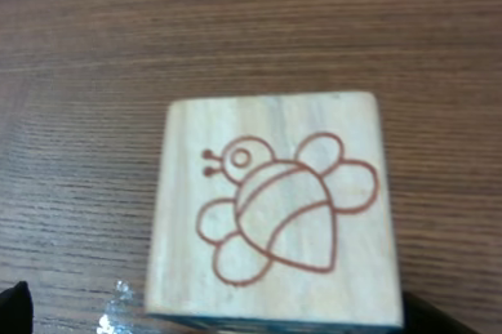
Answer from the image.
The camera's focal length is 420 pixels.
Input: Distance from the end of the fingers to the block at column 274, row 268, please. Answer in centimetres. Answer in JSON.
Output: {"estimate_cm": 4.7}
